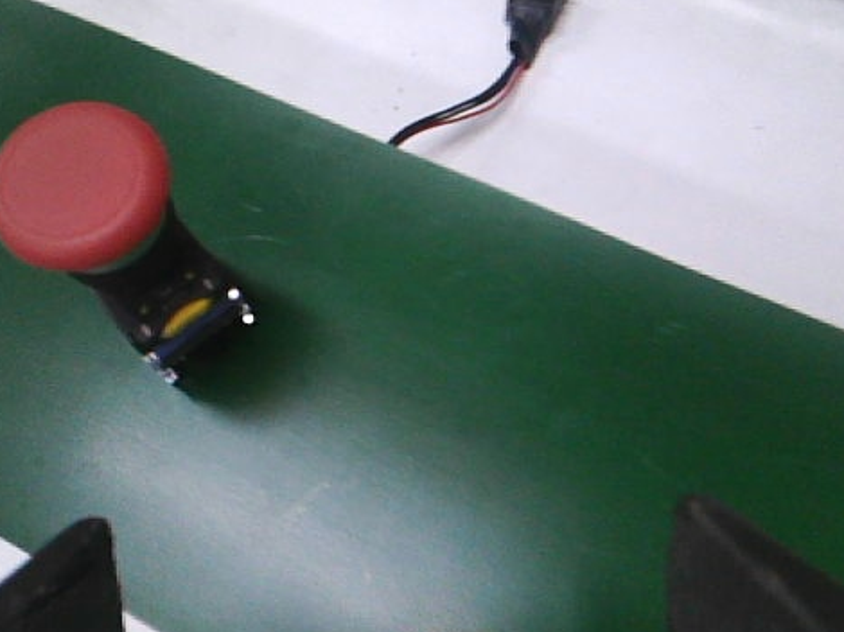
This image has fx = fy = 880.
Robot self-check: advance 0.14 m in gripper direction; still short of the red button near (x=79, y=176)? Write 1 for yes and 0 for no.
0
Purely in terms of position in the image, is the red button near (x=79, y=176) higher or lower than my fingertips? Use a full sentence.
The red button near (x=79, y=176) is higher in the image.
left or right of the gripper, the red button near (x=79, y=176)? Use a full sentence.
The side of the gripper that the red button near (x=79, y=176) is on is the left.
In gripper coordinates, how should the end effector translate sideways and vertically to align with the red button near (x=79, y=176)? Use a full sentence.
To center the red button near (x=79, y=176) on the tool axis, the gripper moves 0.060 m to the left and 0.040 m up.
